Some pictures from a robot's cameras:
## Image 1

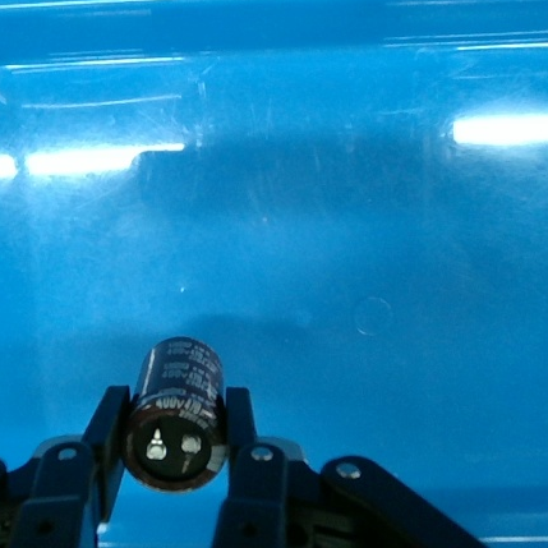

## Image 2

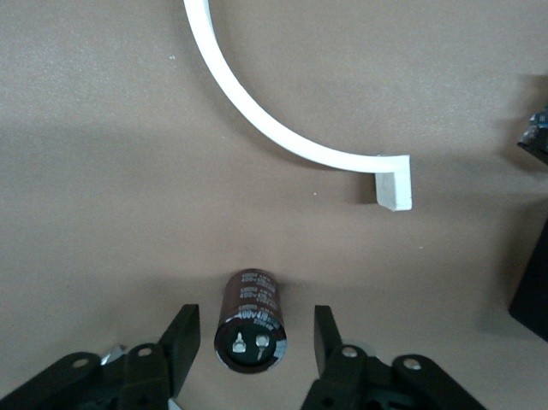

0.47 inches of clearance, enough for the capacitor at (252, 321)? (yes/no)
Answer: no
